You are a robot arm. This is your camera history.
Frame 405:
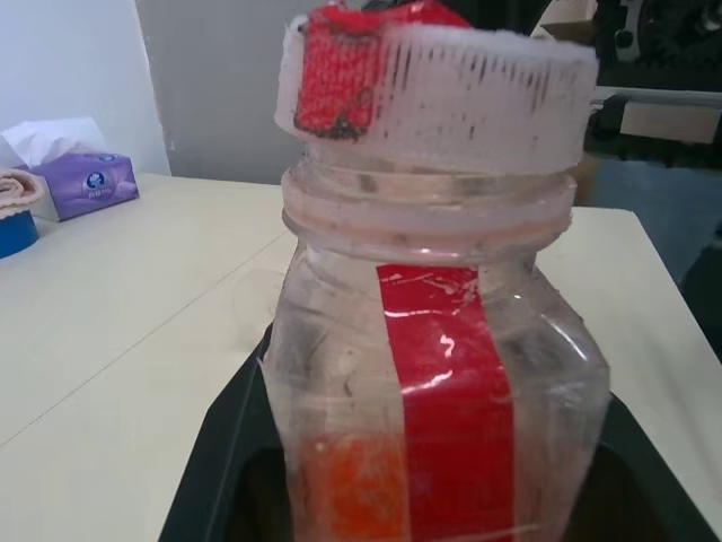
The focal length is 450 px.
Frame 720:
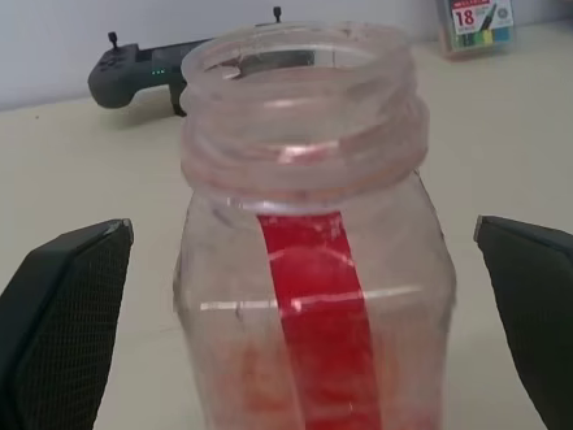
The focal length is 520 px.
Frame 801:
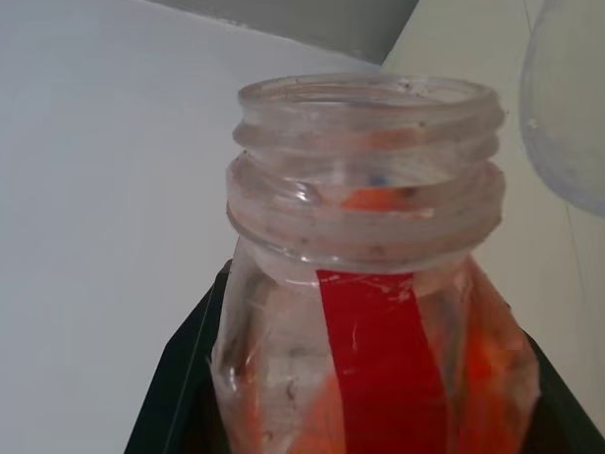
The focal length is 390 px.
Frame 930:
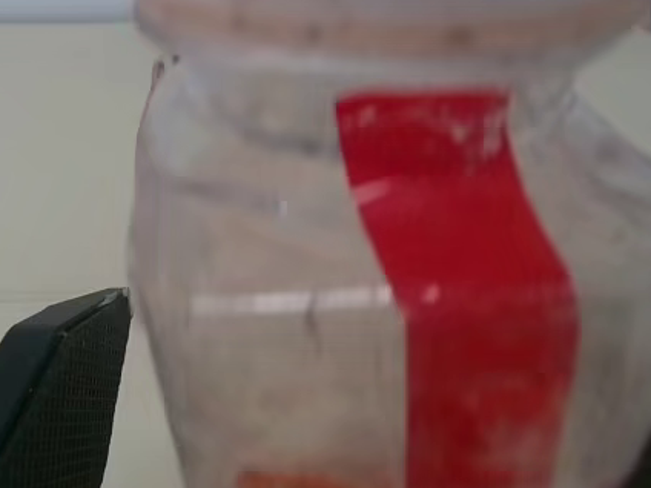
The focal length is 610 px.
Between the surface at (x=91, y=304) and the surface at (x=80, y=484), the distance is 2.5 cm.
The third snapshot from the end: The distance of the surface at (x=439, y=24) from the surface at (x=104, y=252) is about 53.0 cm.
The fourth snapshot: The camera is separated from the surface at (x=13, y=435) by 5.9 cm.
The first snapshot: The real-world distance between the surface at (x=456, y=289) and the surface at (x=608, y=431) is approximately 3.1 cm.
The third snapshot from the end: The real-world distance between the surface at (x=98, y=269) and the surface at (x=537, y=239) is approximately 7.1 cm.
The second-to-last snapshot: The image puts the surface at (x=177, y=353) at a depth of 6.8 cm.
